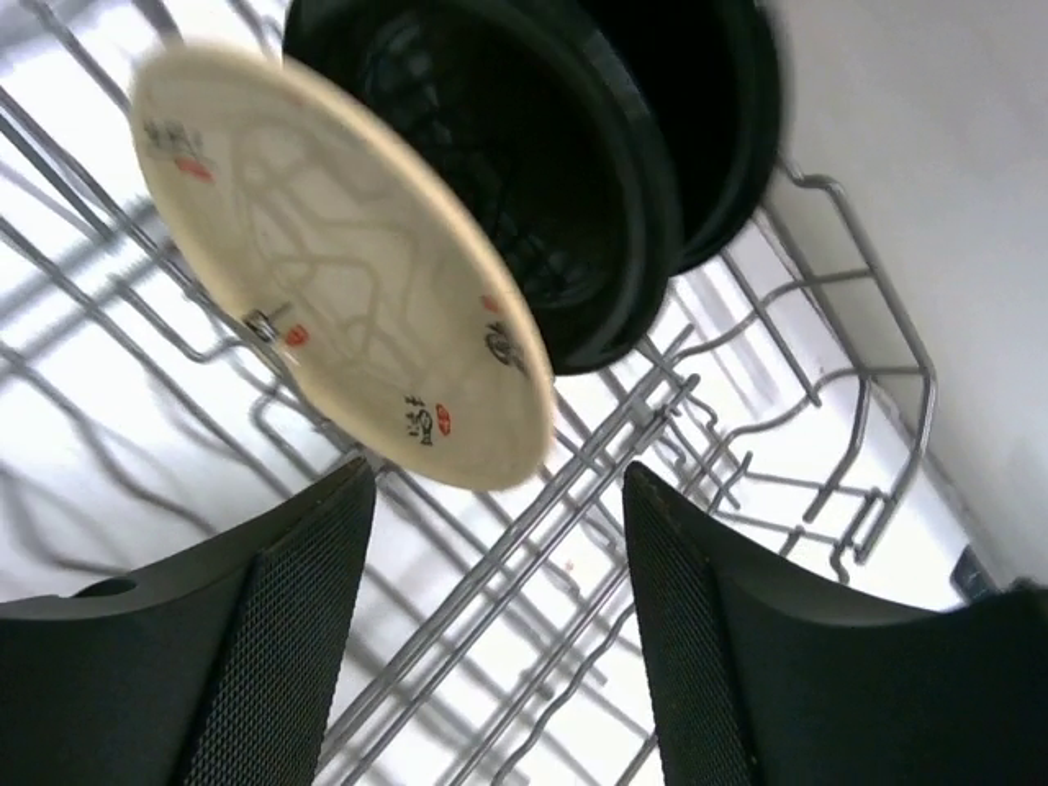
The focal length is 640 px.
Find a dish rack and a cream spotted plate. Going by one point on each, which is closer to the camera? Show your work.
Dish rack: at (493, 670), depth ≈ 29.7 cm
Cream spotted plate: at (311, 221), depth ≈ 18.3 cm
Compare the depths: 18.3 < 29.7
Answer: cream spotted plate
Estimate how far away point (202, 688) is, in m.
0.071
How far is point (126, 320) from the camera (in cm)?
22.9
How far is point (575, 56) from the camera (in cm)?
15.1
